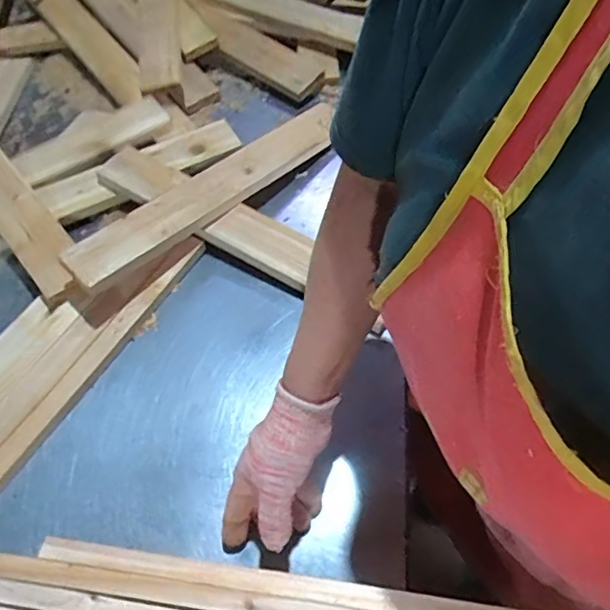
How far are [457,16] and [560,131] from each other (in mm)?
78

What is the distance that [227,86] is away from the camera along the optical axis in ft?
3.236

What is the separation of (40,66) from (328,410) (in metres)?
0.990

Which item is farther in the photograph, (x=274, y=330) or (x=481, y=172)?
(x=274, y=330)

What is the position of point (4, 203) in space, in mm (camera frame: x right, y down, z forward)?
(-430, -146, 774)

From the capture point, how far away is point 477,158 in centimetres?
23.6

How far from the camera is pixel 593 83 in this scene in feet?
0.625

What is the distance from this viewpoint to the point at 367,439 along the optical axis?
0.595 meters

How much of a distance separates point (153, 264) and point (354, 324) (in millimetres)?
336

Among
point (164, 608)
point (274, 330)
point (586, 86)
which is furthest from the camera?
point (274, 330)

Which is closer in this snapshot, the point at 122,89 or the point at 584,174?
the point at 584,174

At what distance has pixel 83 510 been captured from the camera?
575 millimetres

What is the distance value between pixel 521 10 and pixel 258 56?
89.0cm

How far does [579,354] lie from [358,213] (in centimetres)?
25.6

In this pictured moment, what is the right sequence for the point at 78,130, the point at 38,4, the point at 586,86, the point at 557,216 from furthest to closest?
the point at 38,4 → the point at 78,130 → the point at 557,216 → the point at 586,86

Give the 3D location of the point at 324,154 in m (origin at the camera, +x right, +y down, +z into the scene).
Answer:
(0.031, -0.243, 0.872)

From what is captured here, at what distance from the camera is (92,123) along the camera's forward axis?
0.917 metres

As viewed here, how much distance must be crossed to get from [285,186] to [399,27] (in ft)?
1.788

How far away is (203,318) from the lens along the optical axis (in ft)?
2.337

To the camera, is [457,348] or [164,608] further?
[164,608]

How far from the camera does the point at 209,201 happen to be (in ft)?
2.450

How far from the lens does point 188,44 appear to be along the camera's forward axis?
979 millimetres

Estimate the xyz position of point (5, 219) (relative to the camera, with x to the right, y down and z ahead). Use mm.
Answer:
(-427, -122, 771)
